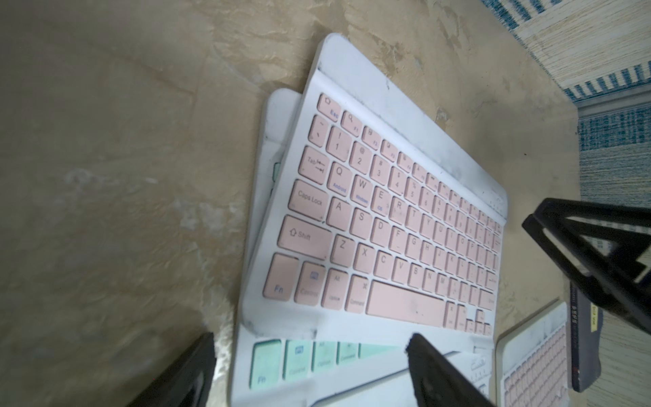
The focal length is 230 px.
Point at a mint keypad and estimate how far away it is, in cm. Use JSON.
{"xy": [299, 359], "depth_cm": 11.1}
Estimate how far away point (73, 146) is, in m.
0.075
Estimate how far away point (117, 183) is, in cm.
8.0
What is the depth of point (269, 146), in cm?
10.6
